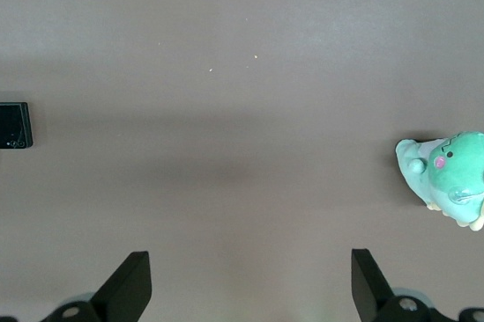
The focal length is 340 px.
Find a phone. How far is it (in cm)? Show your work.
Pixel: (11, 124)
Endpoints: (11, 102), (11, 148)
Size in the image = 148 - 102 = 46 px
Actual size ≈ 8.3 cm
Distance = focal length × actual size / size in the image = 340 × 8.3 / 46 = 61.3 cm
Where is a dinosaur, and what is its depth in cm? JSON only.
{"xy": [457, 178], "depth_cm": 44.1}
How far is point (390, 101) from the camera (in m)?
0.59
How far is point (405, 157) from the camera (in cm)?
55.6
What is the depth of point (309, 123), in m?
0.60
